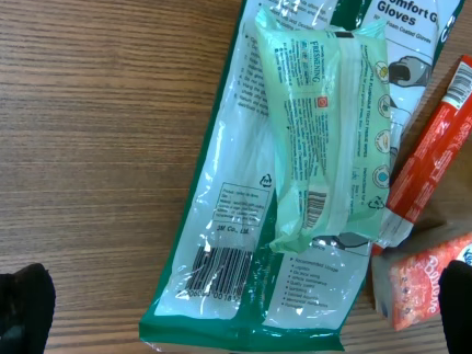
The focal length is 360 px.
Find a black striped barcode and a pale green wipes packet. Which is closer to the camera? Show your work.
Black striped barcode: pixel (221, 264), depth ≈ 20.7 cm
Pale green wipes packet: pixel (325, 67), depth ≈ 17.9 cm
Comparison: 17.9 < 20.7
Closer: pale green wipes packet
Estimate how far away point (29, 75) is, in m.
0.177
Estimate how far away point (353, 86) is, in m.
0.184
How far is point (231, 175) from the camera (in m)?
0.197
